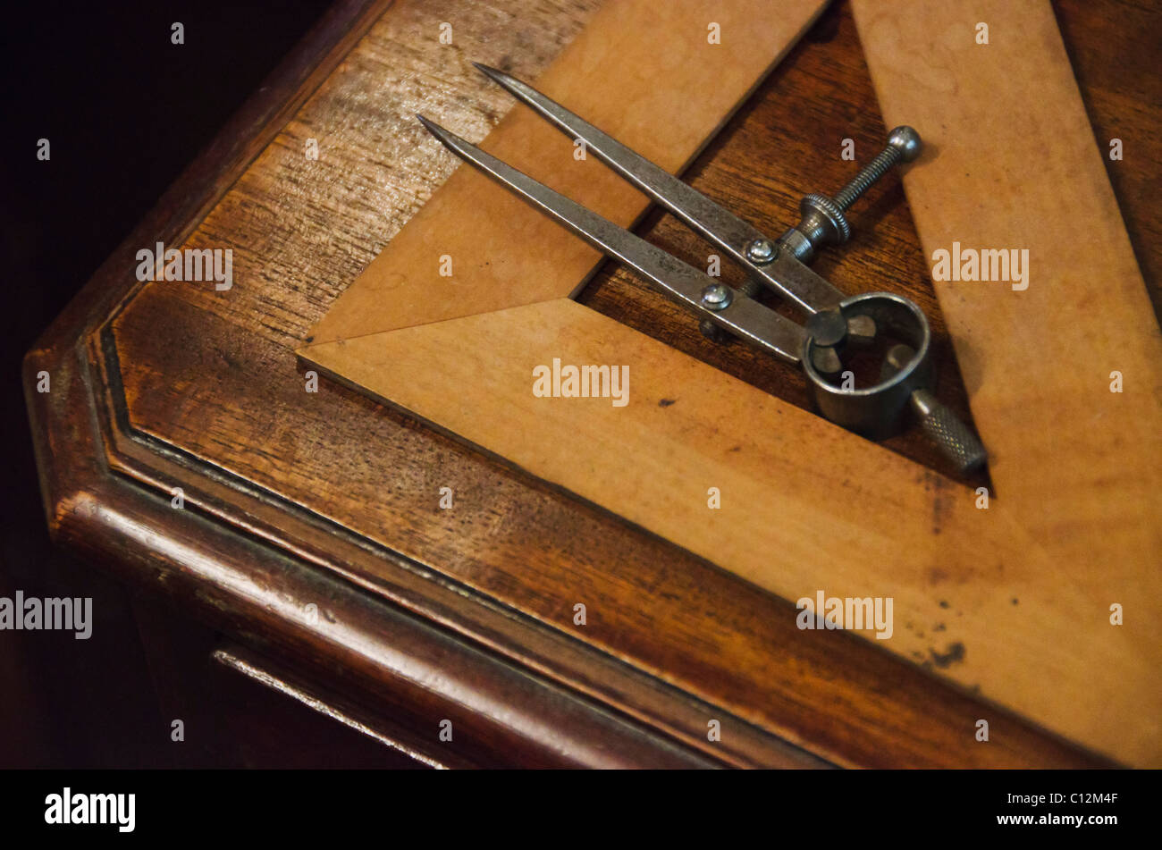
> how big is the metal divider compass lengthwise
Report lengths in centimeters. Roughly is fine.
The overall length of the metal divider compass works out to 14 cm.
